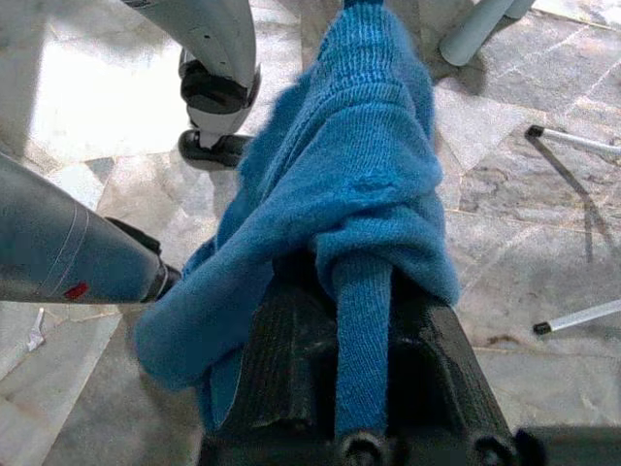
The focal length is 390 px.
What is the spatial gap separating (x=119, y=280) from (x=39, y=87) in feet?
2.203

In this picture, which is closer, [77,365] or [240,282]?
[240,282]

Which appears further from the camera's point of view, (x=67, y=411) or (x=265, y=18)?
(x=265, y=18)

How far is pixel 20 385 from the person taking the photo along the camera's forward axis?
0.677 metres

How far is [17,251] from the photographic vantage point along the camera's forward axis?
0.228 meters

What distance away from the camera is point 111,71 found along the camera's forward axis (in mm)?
811

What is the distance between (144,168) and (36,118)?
0.750 ft

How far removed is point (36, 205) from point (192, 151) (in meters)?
0.550

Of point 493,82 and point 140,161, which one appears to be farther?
point 493,82

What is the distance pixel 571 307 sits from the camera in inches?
36.42

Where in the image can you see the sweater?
[360, 146]

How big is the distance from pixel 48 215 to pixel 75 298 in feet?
0.253

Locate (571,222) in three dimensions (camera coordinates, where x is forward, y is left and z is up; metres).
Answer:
(0.965, -0.650, 0.016)

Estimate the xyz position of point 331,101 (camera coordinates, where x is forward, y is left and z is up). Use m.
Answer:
(0.078, -0.004, 0.025)

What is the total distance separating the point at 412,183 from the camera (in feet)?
0.217

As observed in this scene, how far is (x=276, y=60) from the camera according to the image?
2.907 feet

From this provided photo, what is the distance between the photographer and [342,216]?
64 millimetres

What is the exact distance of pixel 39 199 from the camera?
0.779ft
